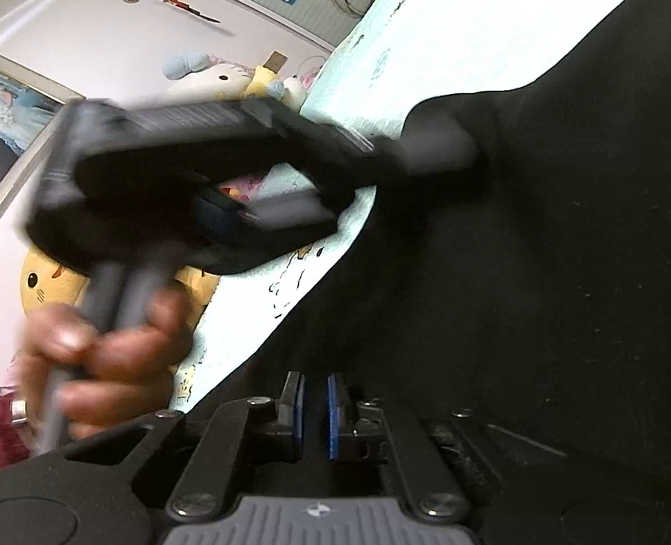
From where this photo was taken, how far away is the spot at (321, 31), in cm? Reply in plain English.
The spot at (321, 31) is at a depth of 238.3 cm.
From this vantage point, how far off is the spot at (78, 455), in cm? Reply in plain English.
The spot at (78, 455) has a depth from the camera of 6.3 cm.
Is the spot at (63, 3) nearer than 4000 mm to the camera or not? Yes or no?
yes
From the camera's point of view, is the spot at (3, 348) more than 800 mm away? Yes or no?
yes
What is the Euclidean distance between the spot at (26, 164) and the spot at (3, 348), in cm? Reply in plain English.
The distance from the spot at (26, 164) to the spot at (3, 348) is 80.2 cm.
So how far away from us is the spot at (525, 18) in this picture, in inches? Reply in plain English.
From the viewpoint of this photo, the spot at (525, 18) is 8.3 in away.
